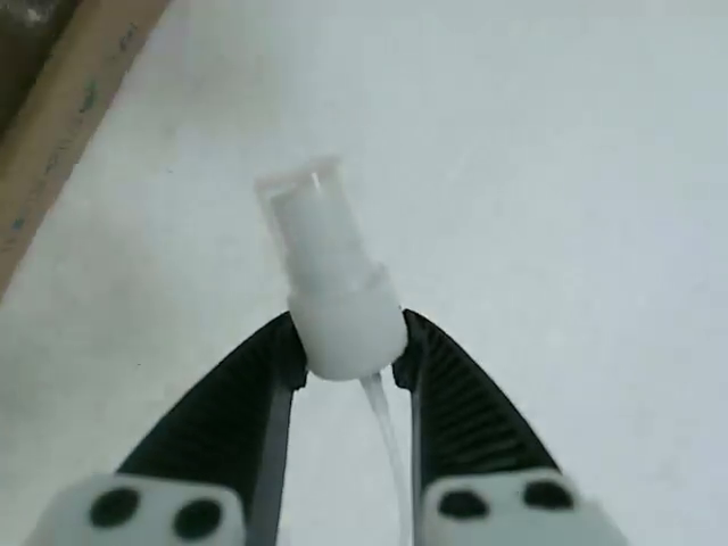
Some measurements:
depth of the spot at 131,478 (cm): 7.9
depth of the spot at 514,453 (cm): 8.8
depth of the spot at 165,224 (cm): 20.3
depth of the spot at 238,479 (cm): 8.2
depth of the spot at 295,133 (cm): 21.1
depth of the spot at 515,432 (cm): 9.3
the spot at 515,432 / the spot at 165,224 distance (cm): 16.2
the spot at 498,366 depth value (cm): 23.9
